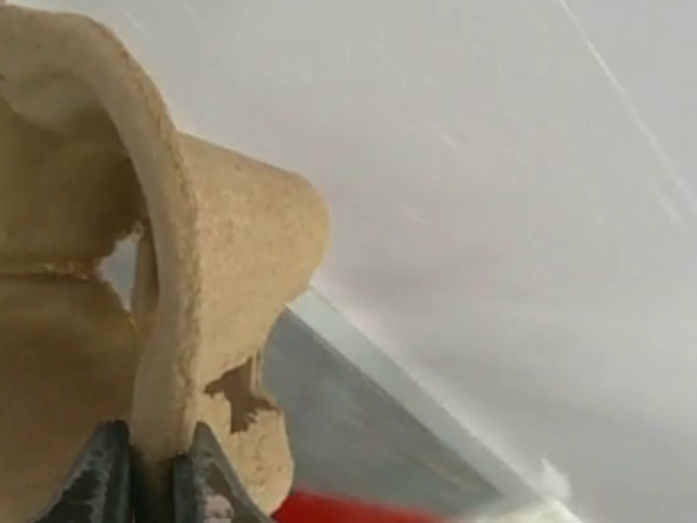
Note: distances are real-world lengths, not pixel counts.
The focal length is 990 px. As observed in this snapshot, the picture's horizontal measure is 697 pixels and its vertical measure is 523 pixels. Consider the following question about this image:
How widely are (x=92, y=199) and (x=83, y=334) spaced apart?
24 millimetres

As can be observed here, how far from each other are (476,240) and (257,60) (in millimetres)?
151

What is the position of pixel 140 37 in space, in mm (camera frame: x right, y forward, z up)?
(-96, 453, 103)

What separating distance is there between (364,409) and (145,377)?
516mm

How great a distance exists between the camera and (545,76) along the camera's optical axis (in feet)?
1.316

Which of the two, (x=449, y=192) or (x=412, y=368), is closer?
(x=449, y=192)

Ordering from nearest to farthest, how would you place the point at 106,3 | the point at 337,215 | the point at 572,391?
the point at 106,3, the point at 337,215, the point at 572,391

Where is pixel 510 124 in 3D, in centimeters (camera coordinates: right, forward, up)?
(6.4, 43.1, 5.6)

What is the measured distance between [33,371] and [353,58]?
28.2cm

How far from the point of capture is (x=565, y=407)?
0.655 m

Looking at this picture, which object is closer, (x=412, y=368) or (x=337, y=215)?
(x=337, y=215)

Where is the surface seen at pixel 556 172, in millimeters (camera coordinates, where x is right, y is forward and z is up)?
(86, 451, 38)

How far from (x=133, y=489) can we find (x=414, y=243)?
432 millimetres

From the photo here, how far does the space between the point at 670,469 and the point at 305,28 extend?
1.384 ft

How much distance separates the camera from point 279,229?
6.91 inches

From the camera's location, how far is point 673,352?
55.3 cm

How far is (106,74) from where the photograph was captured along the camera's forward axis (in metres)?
0.133

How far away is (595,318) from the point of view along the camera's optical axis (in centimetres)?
54.8

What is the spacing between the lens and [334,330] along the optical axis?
623mm

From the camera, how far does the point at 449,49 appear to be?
15.83 inches

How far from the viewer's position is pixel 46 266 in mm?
170

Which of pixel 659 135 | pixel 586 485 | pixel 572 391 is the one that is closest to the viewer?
pixel 659 135

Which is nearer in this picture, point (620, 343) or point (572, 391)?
point (620, 343)
